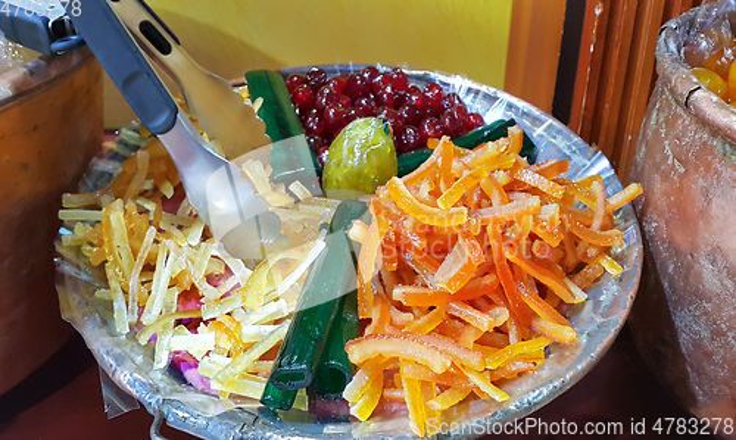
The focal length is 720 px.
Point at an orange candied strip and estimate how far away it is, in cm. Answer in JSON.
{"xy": [414, 350], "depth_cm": 40.8}
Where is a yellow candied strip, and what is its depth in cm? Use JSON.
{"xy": [424, 209], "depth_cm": 44.1}
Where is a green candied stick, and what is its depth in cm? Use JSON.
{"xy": [318, 303], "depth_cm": 44.8}
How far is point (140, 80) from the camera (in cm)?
42.6
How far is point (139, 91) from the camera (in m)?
0.428
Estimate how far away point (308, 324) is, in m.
0.436
